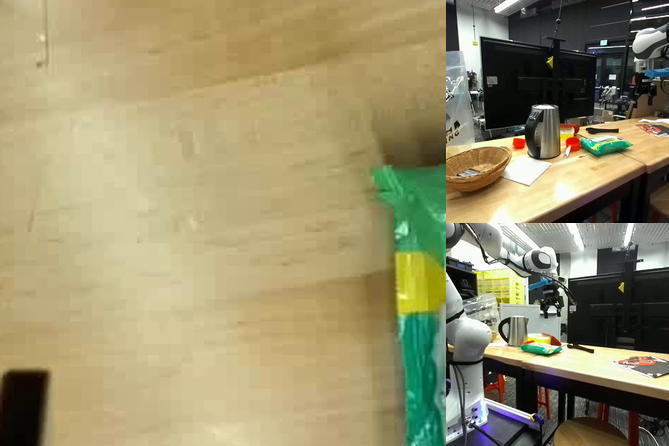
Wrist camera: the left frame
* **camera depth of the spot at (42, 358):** 406 mm
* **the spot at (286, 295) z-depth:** 394 mm
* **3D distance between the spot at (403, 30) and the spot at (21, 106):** 139 mm
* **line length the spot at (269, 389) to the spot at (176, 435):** 43 mm
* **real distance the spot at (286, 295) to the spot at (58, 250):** 89 mm
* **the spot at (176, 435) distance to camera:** 413 mm
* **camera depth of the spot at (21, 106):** 380 mm
